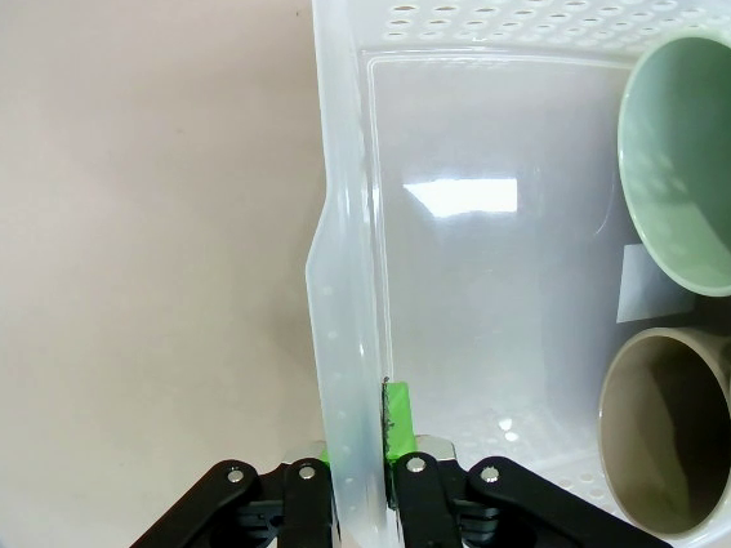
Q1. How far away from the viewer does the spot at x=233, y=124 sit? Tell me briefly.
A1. It's about 180 millimetres away.

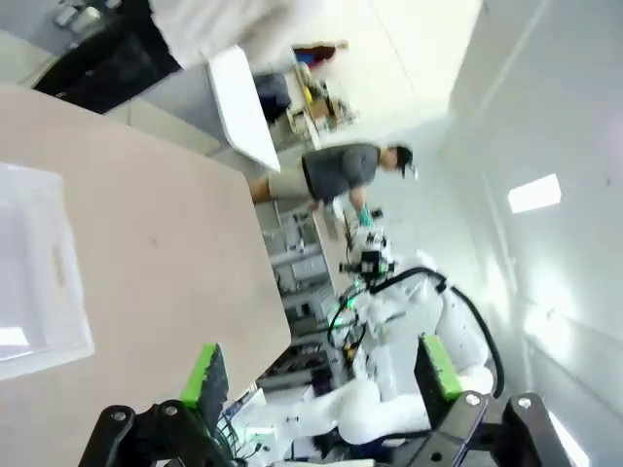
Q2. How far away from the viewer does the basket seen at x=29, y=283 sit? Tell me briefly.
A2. It's about 319 millimetres away.

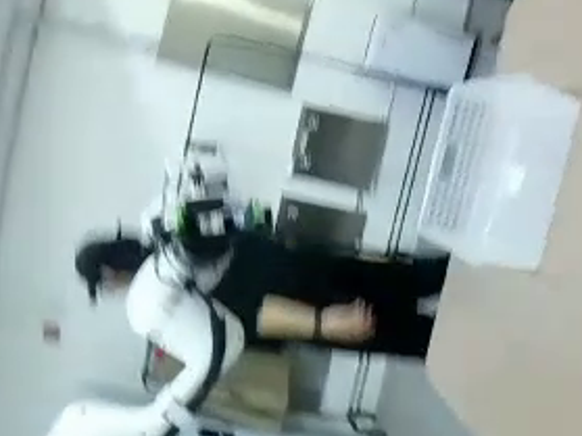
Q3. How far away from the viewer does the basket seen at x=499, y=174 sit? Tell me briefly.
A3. It's about 764 millimetres away.

